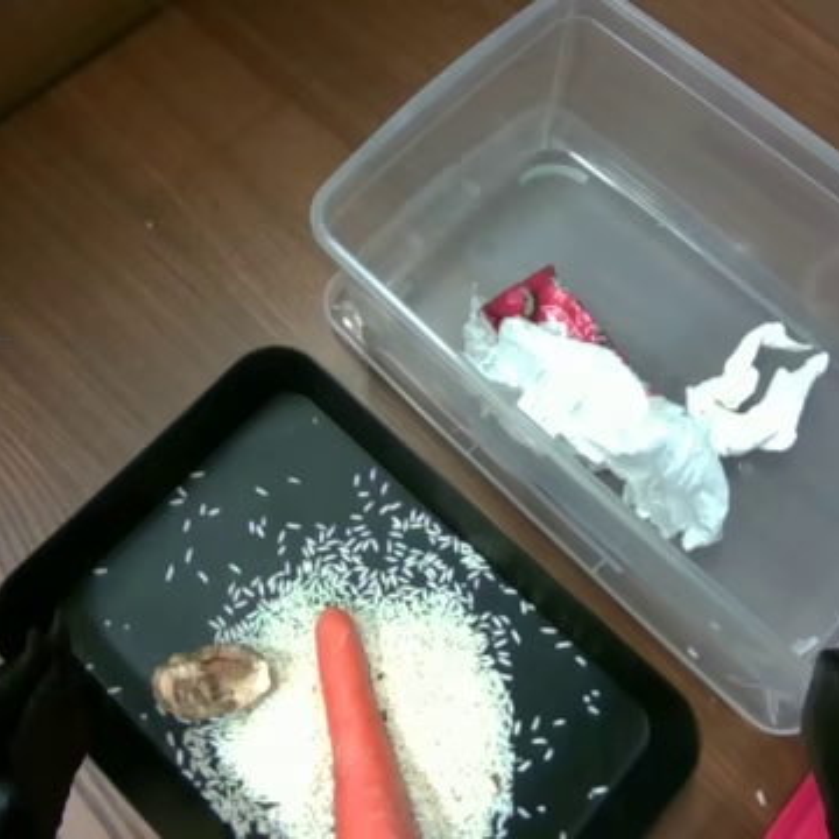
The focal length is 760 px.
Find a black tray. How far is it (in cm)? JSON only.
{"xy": [120, 586], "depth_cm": 36.7}
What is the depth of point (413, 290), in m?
0.421
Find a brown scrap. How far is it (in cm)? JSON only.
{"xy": [213, 684], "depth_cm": 32.4}
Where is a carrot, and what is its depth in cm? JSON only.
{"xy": [362, 746], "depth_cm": 32.4}
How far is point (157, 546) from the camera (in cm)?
37.3
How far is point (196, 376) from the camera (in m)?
0.403
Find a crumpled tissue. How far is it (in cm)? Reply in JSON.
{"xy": [630, 420], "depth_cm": 33.2}
